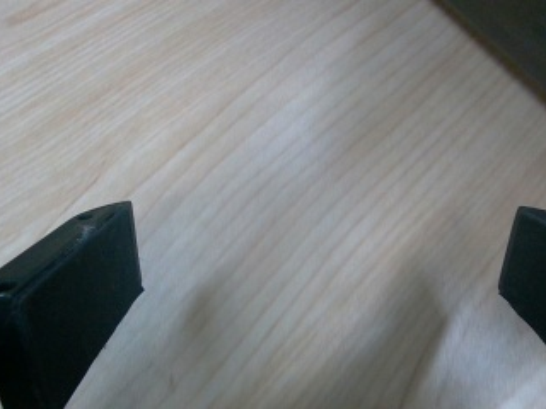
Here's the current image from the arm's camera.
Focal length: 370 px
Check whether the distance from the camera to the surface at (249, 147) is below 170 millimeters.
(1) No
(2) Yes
2
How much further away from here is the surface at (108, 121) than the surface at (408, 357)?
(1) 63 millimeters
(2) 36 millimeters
2
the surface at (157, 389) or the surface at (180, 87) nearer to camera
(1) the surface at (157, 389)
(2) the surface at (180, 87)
1
